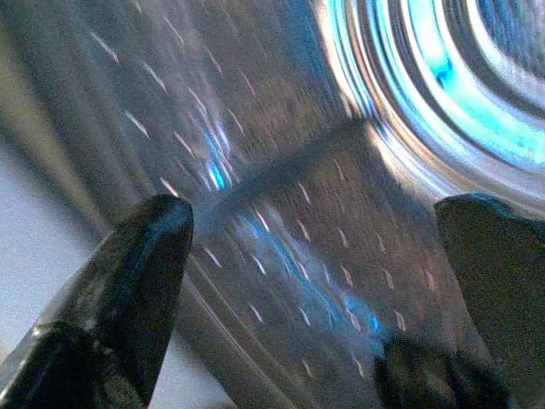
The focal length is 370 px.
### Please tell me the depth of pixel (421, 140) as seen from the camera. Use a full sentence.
The camera sees pixel (421, 140) at a depth of 50.4 cm.

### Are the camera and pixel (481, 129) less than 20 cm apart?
no

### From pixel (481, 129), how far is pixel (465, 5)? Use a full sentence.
distance from pixel (481, 129) to pixel (465, 5) is roughly 15.4 cm

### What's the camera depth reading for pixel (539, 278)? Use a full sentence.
Relative to the camera, pixel (539, 278) sits at a depth of 6.6 cm.

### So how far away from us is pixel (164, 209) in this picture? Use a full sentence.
The depth of pixel (164, 209) is 8.1 cm.

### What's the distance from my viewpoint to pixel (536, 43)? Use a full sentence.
The distance from the camera to pixel (536, 43) comes out to 44.5 cm.

